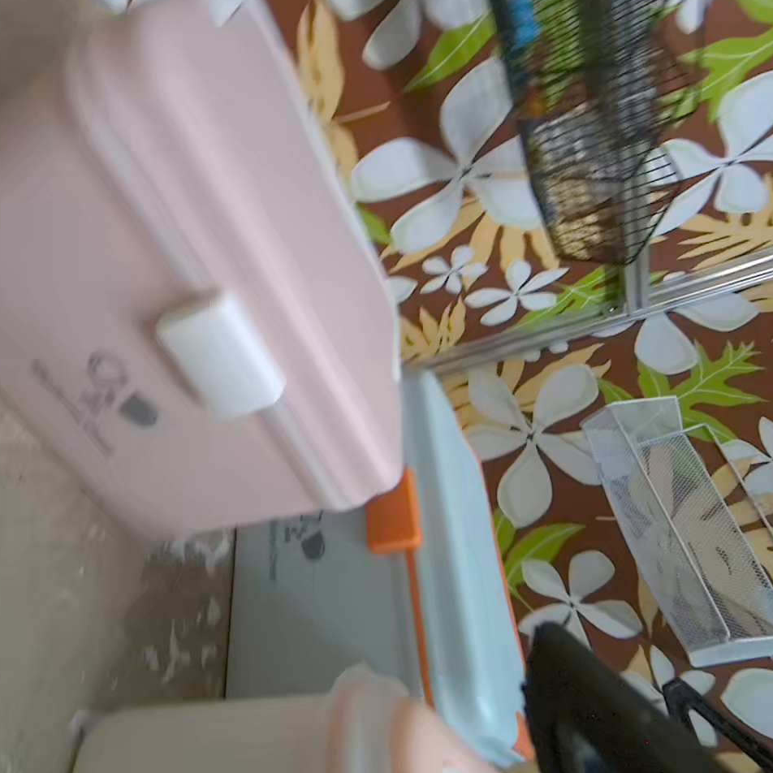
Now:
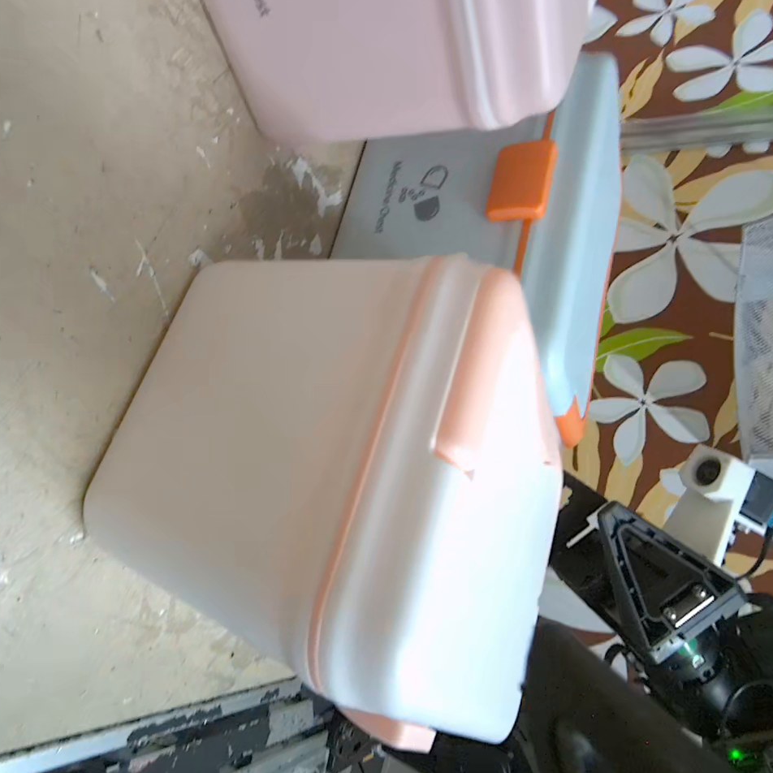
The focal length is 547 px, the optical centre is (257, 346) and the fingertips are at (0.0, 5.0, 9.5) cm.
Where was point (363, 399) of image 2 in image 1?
out of view
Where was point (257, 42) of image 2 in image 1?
[109, 474]
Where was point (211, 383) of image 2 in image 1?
out of view
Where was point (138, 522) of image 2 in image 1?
out of view
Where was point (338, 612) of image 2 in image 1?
out of view
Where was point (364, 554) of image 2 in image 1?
out of view
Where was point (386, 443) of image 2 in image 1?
out of view
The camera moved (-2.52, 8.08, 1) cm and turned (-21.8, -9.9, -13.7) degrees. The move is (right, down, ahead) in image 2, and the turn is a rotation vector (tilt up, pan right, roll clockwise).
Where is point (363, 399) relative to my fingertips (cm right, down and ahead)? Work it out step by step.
Match in image 1: out of view, so can't triangulate
Depth by eye: about 19.7 cm
Right of the camera = (x - centre x) * depth / focal length = (363 - 257) * 19.7 / 547 = 3.8 cm
Down from the camera = (y - centre y) * depth / focal length = (399 - 346) * 19.7 / 547 = 1.9 cm
Offset = (right, down, depth) - fingertips = (3.8, 1.9, 19.7) - (0.0, 5.0, 9.5) = (3.8, -3.1, 10.2) cm
If I closed now, would that point be between the fingertips? no
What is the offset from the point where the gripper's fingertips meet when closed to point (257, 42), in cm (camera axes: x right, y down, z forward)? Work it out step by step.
Match in image 1: (109, 474)
Lens distortion: small, but non-square pixels can throw off triangulation
Depth by eye: about 27.5 cm
Right of the camera: about 0.0 cm
Down from the camera: about -14.4 cm
Offset = (right, down, depth) - fingertips = (0.0, -14.4, 27.5) - (0.0, 5.0, 9.5) = (0.0, -19.4, 18.0) cm
If I closed now, would that point be between the fingertips? no
